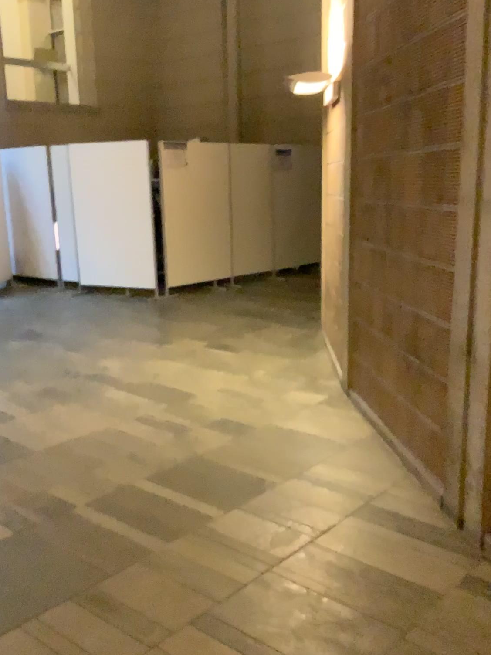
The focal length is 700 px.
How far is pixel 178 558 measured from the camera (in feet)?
9.07

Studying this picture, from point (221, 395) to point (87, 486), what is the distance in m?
1.50

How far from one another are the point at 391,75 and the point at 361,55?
65 centimetres

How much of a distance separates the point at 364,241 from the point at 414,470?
1.53 m

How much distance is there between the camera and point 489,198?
8.65 ft

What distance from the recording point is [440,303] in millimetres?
3150

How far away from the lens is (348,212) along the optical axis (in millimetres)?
4766

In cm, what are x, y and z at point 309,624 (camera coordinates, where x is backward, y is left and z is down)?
(-234, -22, 100)

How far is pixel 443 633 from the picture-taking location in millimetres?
2277

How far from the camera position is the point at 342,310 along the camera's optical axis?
4.96 m

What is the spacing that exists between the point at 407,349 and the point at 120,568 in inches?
72.0

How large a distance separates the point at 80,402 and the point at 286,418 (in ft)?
4.58

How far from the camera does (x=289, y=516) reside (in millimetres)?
3096

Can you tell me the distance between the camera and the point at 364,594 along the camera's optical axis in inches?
98.5

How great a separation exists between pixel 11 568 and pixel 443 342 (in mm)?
2033

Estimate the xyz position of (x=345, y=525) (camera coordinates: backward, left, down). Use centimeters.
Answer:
(-300, -43, 86)

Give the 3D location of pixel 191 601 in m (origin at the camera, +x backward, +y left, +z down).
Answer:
(-2.48, 0.19, 0.98)

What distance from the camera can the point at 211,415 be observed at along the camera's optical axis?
4404 millimetres
